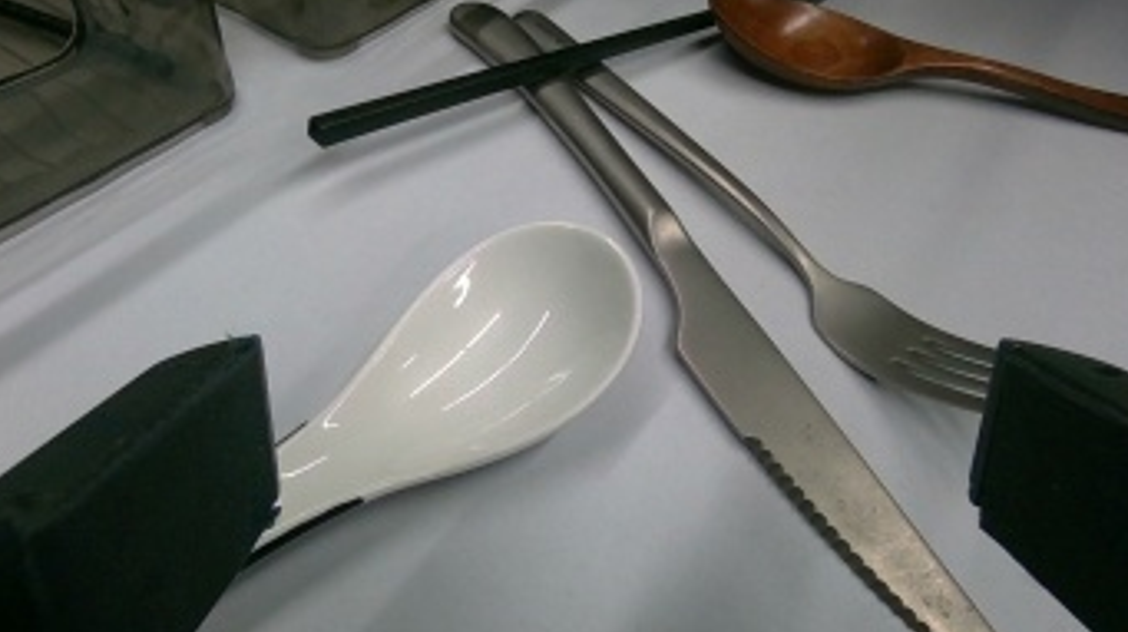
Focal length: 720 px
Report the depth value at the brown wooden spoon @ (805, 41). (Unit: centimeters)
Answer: Depth: 21.9 cm.
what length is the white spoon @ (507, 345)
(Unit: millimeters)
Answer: I'd guess 79 mm.
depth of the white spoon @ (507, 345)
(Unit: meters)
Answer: That's 0.140 m.
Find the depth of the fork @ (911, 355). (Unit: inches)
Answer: Somewhere near 6.3 in.
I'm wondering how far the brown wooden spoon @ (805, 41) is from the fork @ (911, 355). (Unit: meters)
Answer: I'd say 0.110 m.
